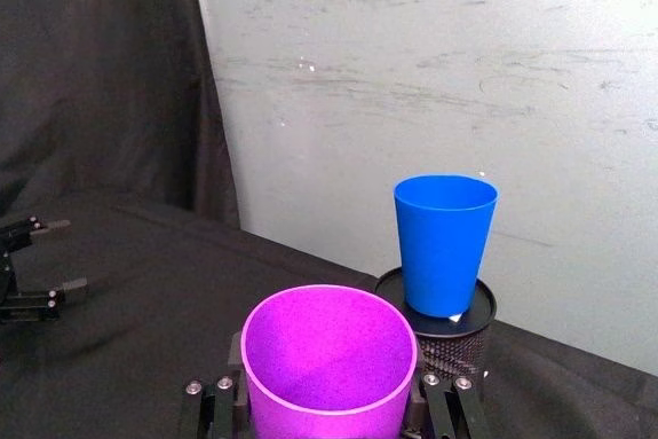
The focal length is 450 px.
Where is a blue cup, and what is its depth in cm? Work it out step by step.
Position in the image: (430, 271)
Edges: (445, 175), (445, 316)
Apparent span = 316 − 175 = 141 px
Real span ≈ 9.6 cm
Depth = focal length × real span / apparent span = 450 × 9.6 / 141 = 30.6 cm
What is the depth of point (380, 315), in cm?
15.8
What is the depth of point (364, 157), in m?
0.806
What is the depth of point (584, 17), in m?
0.518
